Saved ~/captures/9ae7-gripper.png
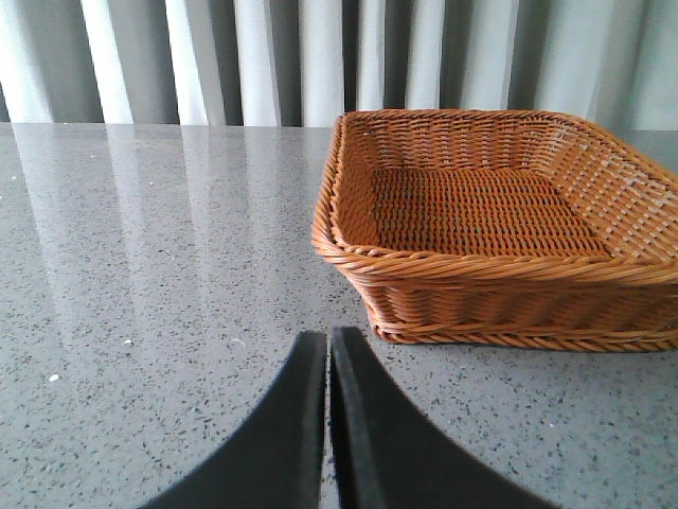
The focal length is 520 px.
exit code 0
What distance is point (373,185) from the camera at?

Approximately 51.6 centimeters

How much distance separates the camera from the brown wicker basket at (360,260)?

Approximately 26.1 centimeters

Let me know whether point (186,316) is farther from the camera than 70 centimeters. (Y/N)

N

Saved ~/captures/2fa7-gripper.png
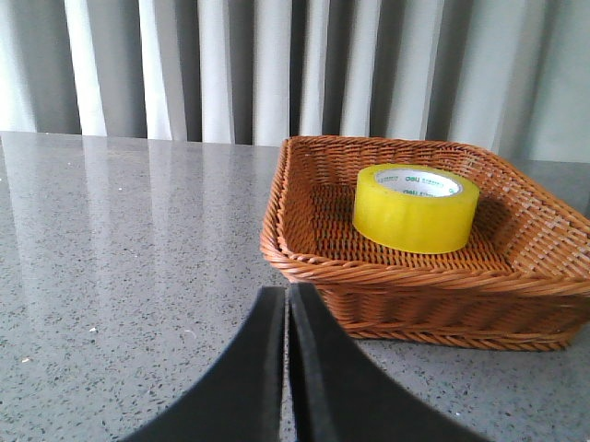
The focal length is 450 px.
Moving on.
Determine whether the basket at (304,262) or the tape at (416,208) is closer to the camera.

The basket

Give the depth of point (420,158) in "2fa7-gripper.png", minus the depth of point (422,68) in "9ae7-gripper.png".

-17.8 centimeters

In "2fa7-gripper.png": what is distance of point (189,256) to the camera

Approximately 41.7 centimeters

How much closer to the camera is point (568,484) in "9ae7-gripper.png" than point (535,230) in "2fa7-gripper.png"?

16.7 centimeters

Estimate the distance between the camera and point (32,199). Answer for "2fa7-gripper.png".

Approximately 52.7 centimeters

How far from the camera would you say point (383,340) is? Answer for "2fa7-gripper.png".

Approximately 31.5 centimeters

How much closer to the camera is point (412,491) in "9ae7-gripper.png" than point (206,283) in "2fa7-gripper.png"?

31.9 centimeters

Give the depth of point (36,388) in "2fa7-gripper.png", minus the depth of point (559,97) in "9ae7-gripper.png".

-46.8 centimeters

